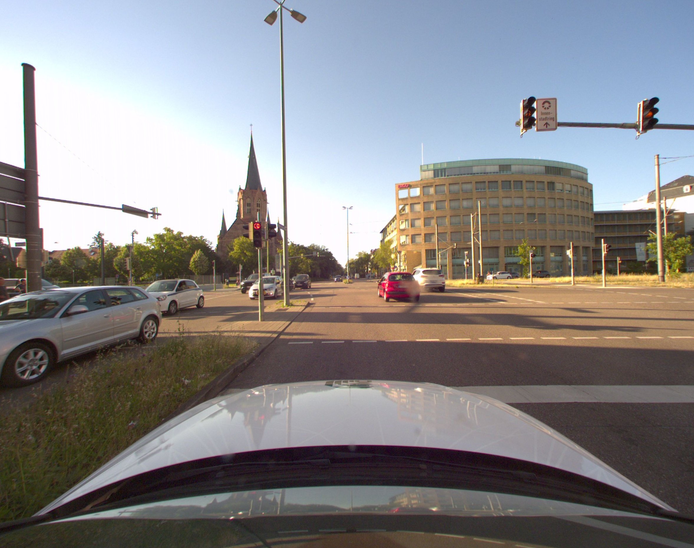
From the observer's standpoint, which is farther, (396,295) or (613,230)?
(613,230)

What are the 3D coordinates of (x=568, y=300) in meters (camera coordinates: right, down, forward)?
(10.45, 1.22, 13.57)

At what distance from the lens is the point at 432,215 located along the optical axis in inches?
2491

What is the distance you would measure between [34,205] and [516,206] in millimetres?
70931

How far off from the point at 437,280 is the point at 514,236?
174ft

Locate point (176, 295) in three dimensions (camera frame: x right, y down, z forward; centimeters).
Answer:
(-761, 94, 1269)

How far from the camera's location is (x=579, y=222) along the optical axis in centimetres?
6637

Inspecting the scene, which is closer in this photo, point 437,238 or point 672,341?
point 672,341

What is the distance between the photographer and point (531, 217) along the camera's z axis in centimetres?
6190

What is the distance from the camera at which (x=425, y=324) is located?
8.08m

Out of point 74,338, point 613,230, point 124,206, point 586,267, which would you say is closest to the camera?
point 74,338

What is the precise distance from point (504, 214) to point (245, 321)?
215 feet

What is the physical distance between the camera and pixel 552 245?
6305 cm

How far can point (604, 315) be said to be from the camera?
30.0ft

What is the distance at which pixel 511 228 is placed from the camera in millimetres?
61324

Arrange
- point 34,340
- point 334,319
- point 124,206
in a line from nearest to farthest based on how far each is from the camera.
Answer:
point 34,340 < point 334,319 < point 124,206

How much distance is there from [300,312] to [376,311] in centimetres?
292

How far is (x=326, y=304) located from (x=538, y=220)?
65537mm

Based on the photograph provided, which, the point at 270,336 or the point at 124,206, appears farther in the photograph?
the point at 124,206

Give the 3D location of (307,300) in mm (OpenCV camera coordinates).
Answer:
(-2181, 1471, 15931)

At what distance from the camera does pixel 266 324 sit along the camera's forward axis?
28.1 ft

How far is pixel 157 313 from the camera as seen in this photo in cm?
724

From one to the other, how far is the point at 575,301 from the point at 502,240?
5398 cm
